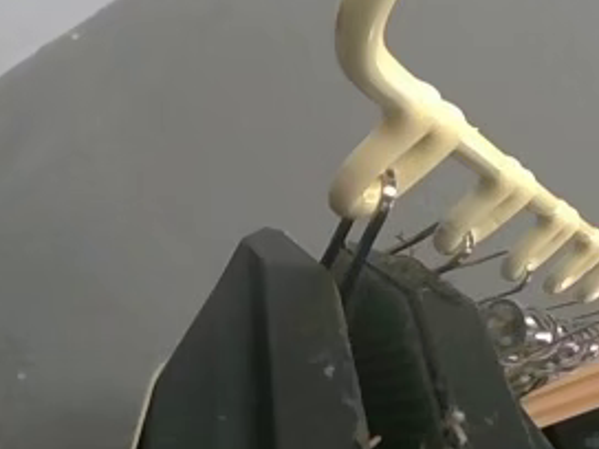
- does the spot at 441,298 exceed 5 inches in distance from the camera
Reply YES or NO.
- NO.
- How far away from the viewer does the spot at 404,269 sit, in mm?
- About 86 millimetres.
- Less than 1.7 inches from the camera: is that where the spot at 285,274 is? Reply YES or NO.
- NO.
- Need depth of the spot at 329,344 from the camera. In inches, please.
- About 2.8 inches.
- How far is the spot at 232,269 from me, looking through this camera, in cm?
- About 8.2 centimetres.
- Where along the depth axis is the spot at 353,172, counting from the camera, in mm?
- About 91 millimetres.
